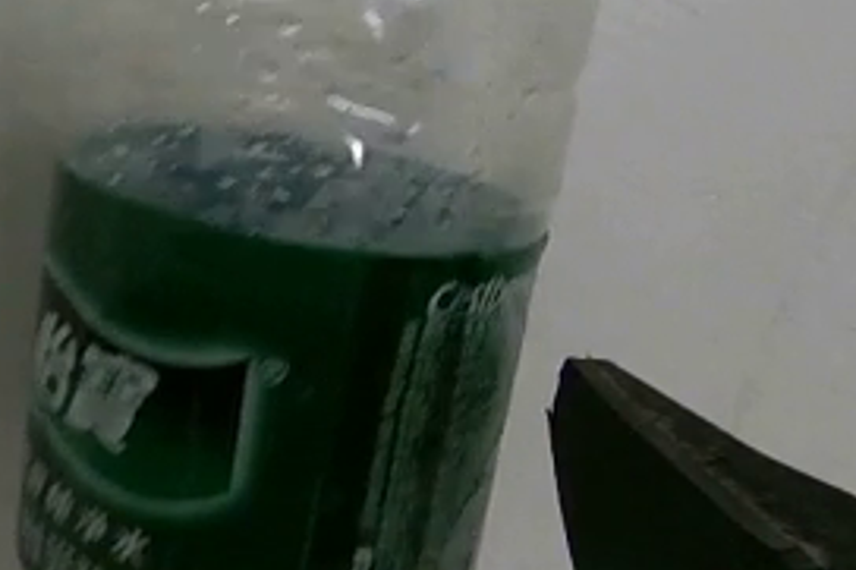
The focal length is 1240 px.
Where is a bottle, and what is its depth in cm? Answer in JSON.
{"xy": [335, 14], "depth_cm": 17.8}
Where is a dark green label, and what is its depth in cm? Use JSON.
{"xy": [272, 357], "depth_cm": 13.8}
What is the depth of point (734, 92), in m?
0.195
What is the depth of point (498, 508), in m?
0.210
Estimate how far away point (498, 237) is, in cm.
14.6
